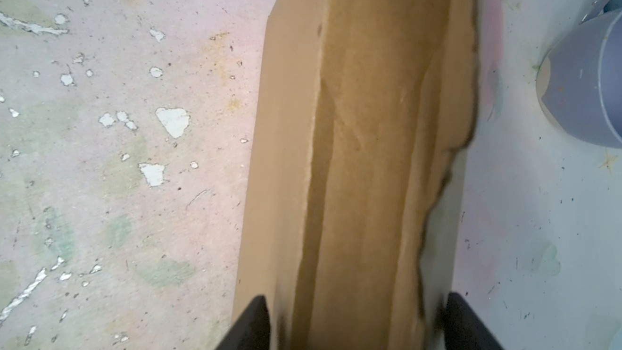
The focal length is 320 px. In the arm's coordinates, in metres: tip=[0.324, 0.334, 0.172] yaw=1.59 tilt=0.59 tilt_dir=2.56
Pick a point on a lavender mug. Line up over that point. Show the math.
Lavender mug: pixel (612, 75)
Where the gripper would land: (273, 202)
Error right in the image ≈ 0.342 m
Error up in the image ≈ 0.104 m
Image right, in the arm's axes = (cos(yaw), sin(yaw)) = (cos(1.59), sin(1.59)) = (-0.019, 1.000)
Image up, in the arm's axes = (-sin(yaw), cos(yaw)) = (-1.000, -0.019)
Move = error right · image right + error up · image up = 0.342 · (-0.019, 1.000) + 0.104 · (-1.000, -0.019) = (-0.110, 0.340) m
Target = tip + move = (0.324, 0.334) + (-0.110, 0.340) = (0.214, 0.674) m
Distance to move = √((-0.110)² + 0.340²) = 0.357 m
Already lined up (within 0.02 m)? 0.357 ≥ 0.02, so no
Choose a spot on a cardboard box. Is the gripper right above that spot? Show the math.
Cardboard box: pixel (366, 93)
Where the gripper would land: (273, 202)
Error right in the image ≈ 0.001 m
Error up in the image ≈ 0.059 m
Image right, in the arm's axes = (cos(yaw), sin(yaw)) = (cos(1.59), sin(1.59)) = (-0.019, 1.000)
Image up, in the arm's axes = (-sin(yaw), cos(yaw)) = (-1.000, -0.019)
Move = error right · image right + error up · image up = 0.001 · (-0.019, 1.000) + 0.059 · (-1.000, -0.019) = (-0.059, 0.000) m
Target = tip + move = (0.324, 0.334) + (-0.059, 0.000) = (0.265, 0.334) m
Distance to move = √((-0.059)² + 0.000²) = 0.059 m
Lined up (within 0.02 m)? 0.059 ≥ 0.02, so no
